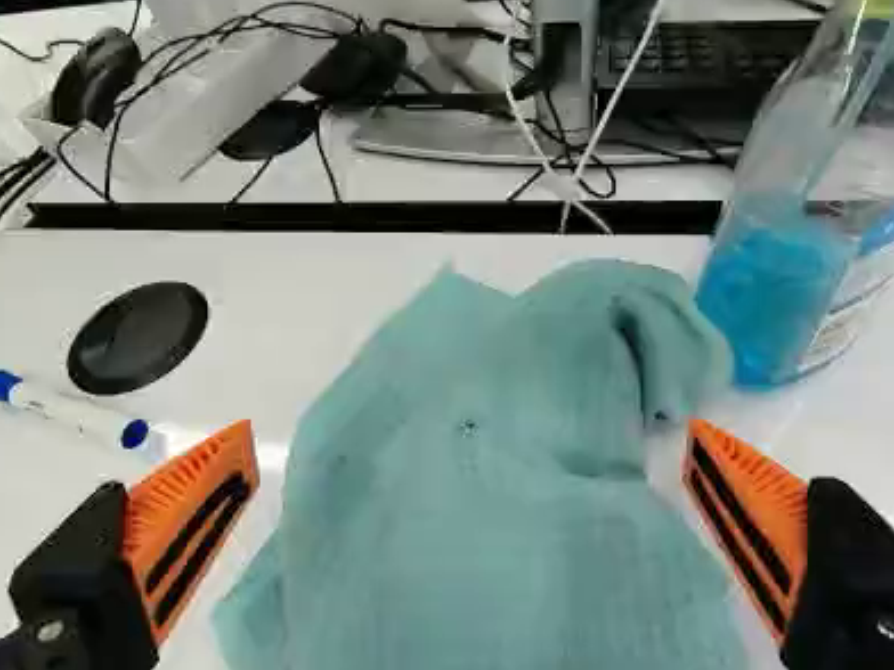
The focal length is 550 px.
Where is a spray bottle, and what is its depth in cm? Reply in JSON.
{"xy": [865, 126], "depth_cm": 17.2}
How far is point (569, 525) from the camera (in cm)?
19.7
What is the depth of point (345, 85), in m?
0.454
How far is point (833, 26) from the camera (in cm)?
16.7
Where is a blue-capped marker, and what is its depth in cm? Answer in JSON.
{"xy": [101, 422], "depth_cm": 28.7}
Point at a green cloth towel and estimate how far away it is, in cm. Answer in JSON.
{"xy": [484, 623], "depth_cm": 18.1}
